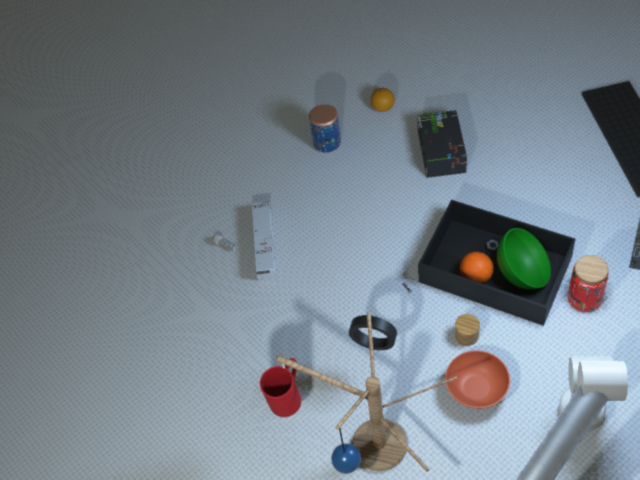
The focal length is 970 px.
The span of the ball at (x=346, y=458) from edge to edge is 6 centimetres.
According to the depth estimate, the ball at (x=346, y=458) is 181 centimetres from the camera.
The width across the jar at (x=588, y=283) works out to 7 centimetres.
